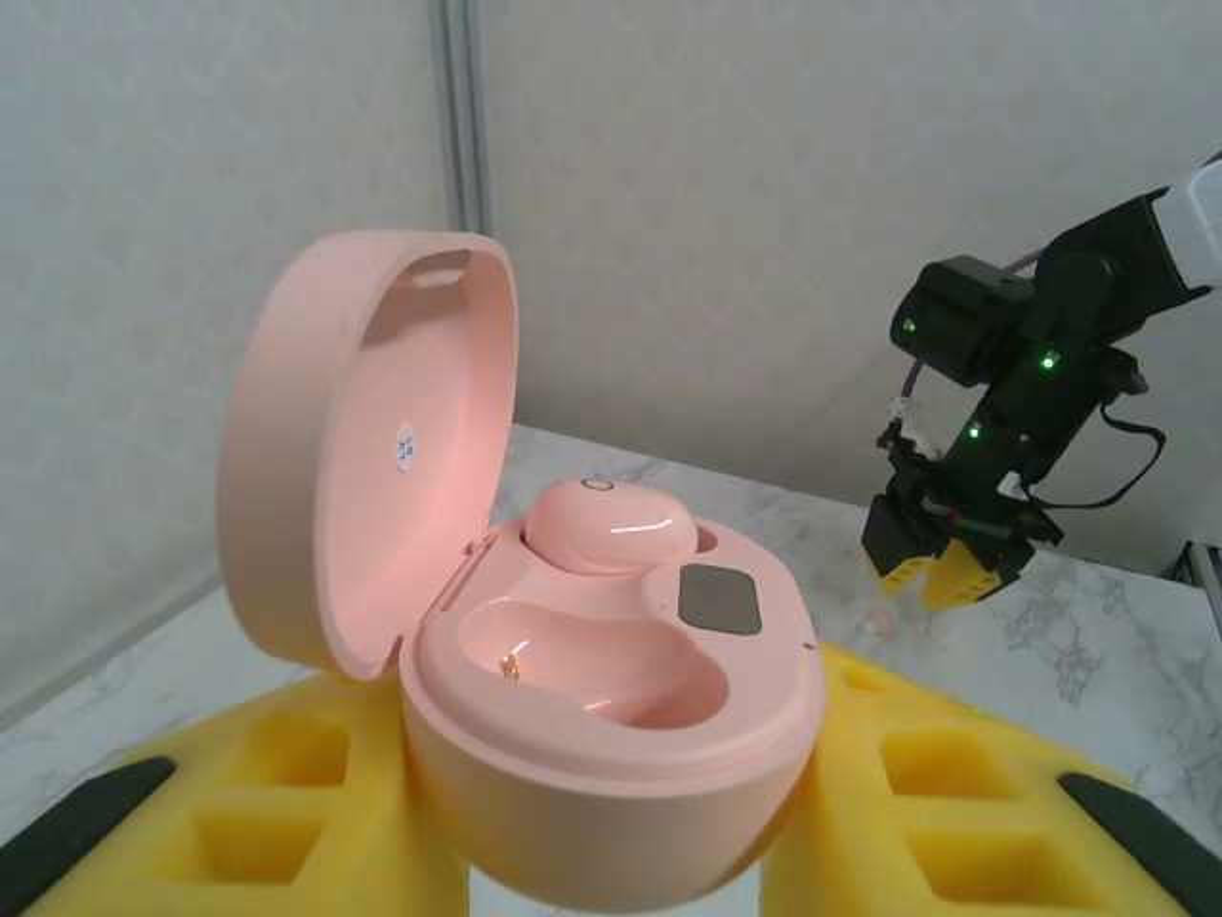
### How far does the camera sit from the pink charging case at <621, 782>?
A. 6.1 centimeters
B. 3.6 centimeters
A. 6.1 centimeters

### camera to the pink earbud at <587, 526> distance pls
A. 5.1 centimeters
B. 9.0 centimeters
B. 9.0 centimeters

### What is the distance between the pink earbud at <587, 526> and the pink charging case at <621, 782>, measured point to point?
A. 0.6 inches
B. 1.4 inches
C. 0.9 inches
B. 1.4 inches

